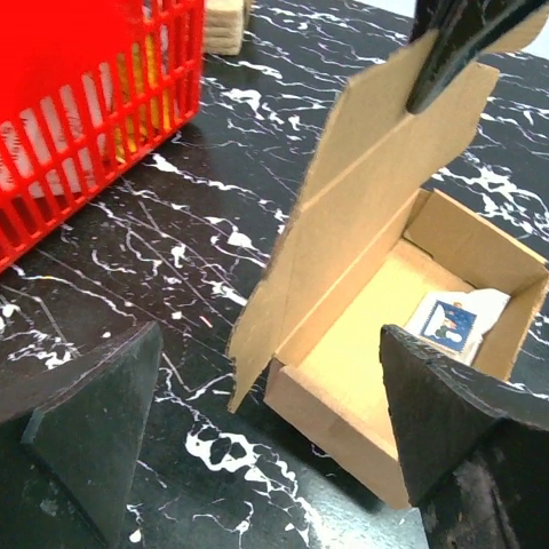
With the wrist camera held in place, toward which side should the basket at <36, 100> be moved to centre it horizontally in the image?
right
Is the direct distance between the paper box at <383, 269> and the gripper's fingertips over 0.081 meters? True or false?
True.
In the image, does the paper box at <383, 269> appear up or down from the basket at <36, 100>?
down
